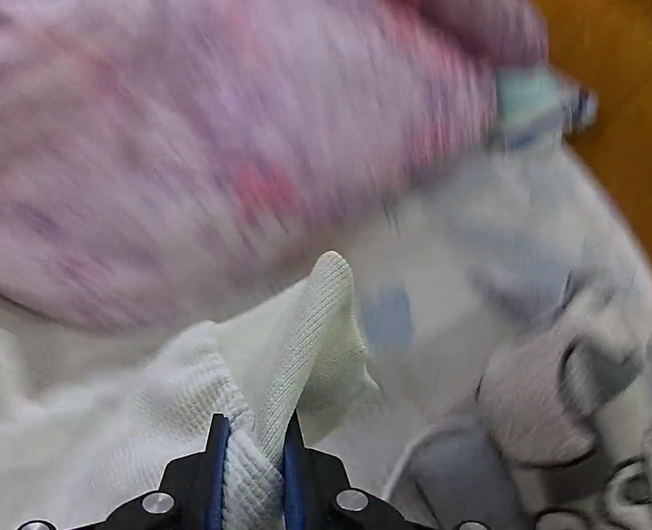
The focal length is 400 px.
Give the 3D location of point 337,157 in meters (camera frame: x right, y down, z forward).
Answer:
(0.011, -0.087, 0.317)

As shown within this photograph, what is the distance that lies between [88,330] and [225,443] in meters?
0.209

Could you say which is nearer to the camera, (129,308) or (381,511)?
(381,511)

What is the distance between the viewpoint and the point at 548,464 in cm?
21.1

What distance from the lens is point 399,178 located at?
36.1 cm

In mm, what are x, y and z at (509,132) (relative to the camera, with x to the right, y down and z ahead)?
(356, -260, 689)

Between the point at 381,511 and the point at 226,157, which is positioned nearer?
the point at 381,511

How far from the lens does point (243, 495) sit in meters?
0.087

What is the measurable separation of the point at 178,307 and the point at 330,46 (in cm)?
27.2

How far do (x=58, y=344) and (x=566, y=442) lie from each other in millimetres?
344

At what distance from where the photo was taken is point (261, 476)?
91 mm

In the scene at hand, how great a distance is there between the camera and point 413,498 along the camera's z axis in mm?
265

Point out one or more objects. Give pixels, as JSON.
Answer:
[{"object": "pale cream waffle-knit garment", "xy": [188, 401]}]

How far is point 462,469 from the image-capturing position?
0.873ft

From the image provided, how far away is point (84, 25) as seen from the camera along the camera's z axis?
10.21 inches

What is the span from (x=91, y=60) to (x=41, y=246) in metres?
0.162

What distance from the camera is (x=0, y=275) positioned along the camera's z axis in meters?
0.222
